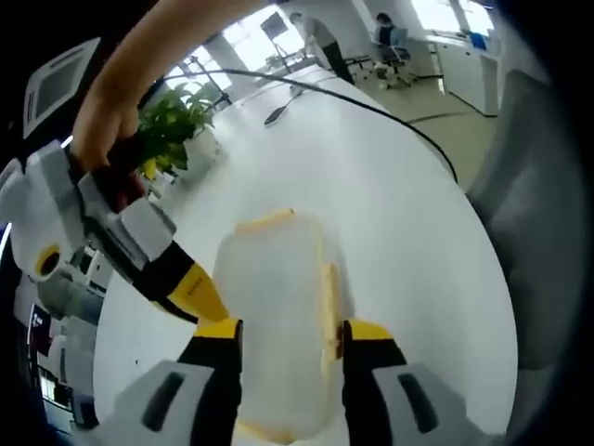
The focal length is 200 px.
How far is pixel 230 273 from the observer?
268 millimetres

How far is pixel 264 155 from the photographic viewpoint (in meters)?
0.432

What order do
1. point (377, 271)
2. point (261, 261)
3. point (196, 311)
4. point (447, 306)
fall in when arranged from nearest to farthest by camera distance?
point (196, 311)
point (447, 306)
point (377, 271)
point (261, 261)

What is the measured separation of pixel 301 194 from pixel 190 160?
42.6 cm

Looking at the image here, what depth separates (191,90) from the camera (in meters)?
0.424

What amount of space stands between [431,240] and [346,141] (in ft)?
0.779

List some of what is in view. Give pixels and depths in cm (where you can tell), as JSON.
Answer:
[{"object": "green potted plant", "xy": [176, 116], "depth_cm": 40.6}, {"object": "grey chair", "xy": [538, 231]}, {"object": "white bench", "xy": [390, 204], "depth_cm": 21.4}, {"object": "dark cable", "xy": [371, 109]}, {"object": "clear plastic food container", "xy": [274, 297]}, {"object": "standing person", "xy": [320, 37]}]

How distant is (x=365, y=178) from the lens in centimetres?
25.5

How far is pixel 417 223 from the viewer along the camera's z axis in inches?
7.29

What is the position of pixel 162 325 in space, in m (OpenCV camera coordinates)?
(-0.243, 0.177, 0.272)

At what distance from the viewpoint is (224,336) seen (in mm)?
81

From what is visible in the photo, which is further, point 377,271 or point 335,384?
point 377,271

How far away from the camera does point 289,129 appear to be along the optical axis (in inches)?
18.36

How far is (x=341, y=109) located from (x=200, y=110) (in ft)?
1.412

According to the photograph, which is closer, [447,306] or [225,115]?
[447,306]

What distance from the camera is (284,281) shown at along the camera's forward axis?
8.77 inches

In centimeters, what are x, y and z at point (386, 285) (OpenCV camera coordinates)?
(8.9, 5.3, 16.8)

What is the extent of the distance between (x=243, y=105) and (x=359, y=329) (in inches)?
53.64
